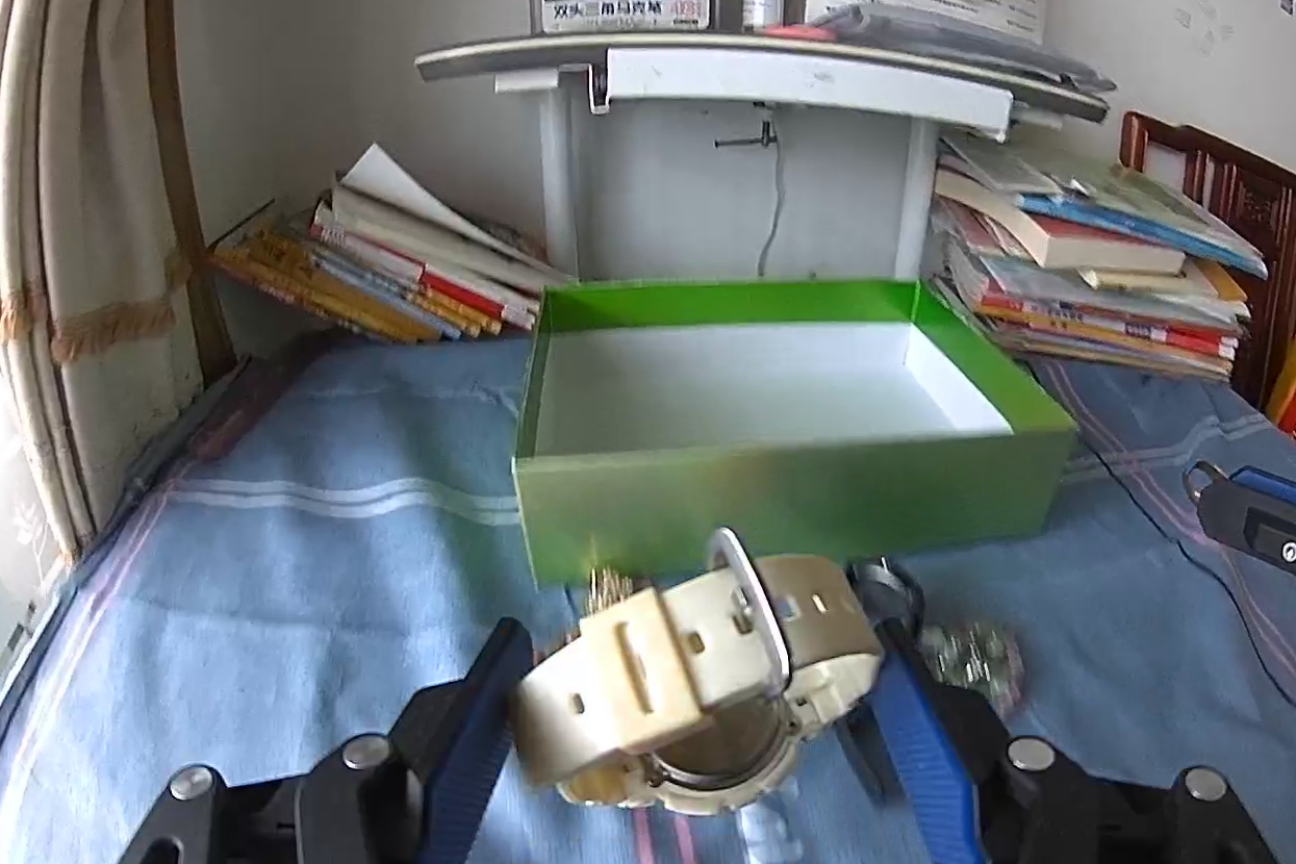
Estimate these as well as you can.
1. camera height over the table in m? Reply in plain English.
It's 0.222 metres up.
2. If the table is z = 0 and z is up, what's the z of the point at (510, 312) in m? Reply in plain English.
Its height is 0.020 metres.
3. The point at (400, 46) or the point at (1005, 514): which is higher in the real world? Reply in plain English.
It's the point at (400, 46).
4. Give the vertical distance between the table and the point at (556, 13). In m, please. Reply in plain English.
Its height is 0.260 metres.
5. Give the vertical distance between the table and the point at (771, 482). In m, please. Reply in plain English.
Its height is 0.054 metres.
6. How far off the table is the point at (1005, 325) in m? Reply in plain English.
It's 0.021 metres up.
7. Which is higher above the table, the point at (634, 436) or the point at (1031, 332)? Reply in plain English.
The point at (1031, 332) is higher.
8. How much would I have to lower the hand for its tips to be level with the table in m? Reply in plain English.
I'd estimate 0.117 metres.
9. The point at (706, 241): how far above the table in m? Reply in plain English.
Its height is 0.026 metres.
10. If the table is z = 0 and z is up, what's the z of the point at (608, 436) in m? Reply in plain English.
It's 0.000 metres up.
